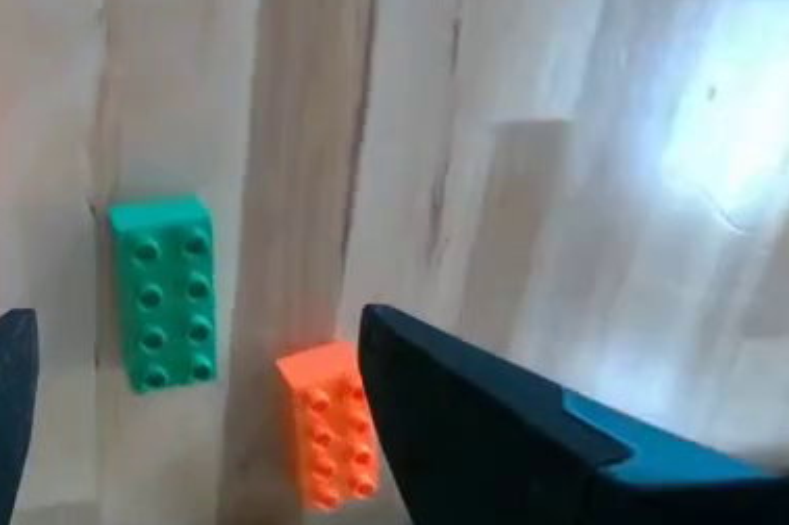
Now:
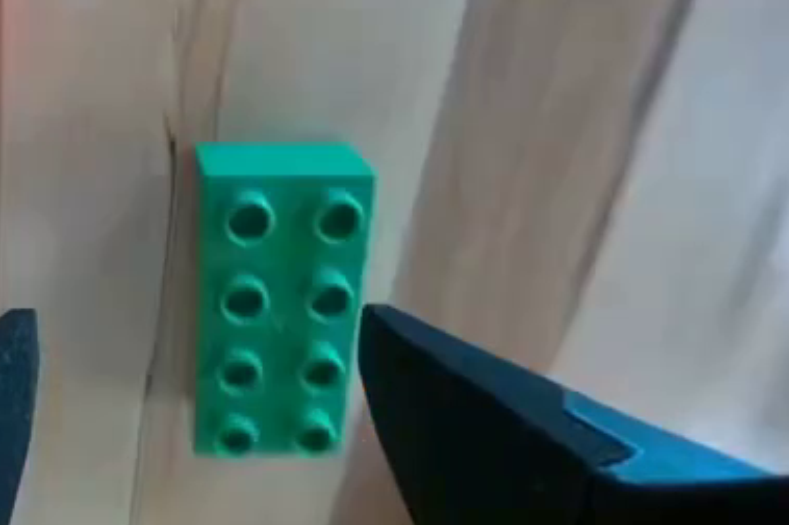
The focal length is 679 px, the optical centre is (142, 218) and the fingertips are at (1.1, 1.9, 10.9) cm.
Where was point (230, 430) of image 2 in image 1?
[151, 374]
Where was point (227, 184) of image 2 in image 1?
[130, 233]
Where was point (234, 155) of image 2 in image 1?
[131, 215]
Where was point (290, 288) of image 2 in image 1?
[174, 286]
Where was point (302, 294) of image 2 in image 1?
[182, 288]
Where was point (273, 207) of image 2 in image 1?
[158, 242]
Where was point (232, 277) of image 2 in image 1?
[142, 286]
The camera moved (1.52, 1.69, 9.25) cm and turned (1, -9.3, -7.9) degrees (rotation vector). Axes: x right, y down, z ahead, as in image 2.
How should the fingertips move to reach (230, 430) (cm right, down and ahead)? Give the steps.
In image 1: (151, 374)
Lens distortion: small
With the camera's turn undone = (151, 374) rotated by (-1, 9.3, 7.9) degrees = (239, 396)
Parallax in y = 396 - 430 = -34 px
Pixels from centre = 396 - 218 = 178 px
Depth = (focal length × move down - pixels from centre × move ahead) / parallax = (679 × 1.69 - 178 × 9.25) / (-34) = (1147.51 - 1646.5) / (-34) = -498.99 / (-34) = 14.7 cm
Right of the camera = (x - centre x) × depth / focal length = (230 - 142) × 14.7 / 679 = 1.9 cm
Down from the camera = (y - centre y) × depth / focal length = (430 - 218) × 14.7 / 679 = 4.6 cm
From the fingertips = (right, down, depth) - fingertips = (1.9, 4.6, 14.7) - (1.1, 1.9, 10.9) = (0.8, 2.7, 3.8) cm
Would closing now pinch that exact spot? no
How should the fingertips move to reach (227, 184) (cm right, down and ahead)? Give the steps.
In image 1: (130, 233)
Lens distortion: small
With the camera's turn undone = (130, 233) rotated by (-1, 9.3, 7.9) degrees = (238, 251)
Parallax in y = 251 - 184 = 67 px
Pixels from centre = 251 - 218 = 33 px
Depth = (focal length × move down - pixels from centre × move ahead) / parallax = (679 × 1.69 - 33 × 9.25) / 67 = (1147.51 - 305.25) / 67 = 842.26 / 67 = 12.6 cm
Right of the camera = (x - centre x) × depth / focal length = (227 - 142) × 12.6 / 679 = 1.6 cm
Down from the camera = (y - centre y) × depth / focal length = (184 - 218) × 12.6 / 679 = -0.6 cm
From the fingertips = (right, down, depth) - fingertips = (1.6, -0.6, 12.6) - (1.1, 1.9, 10.9) = (0.5, -2.5, 1.7) cm
Would closing now pinch that exact spot? no
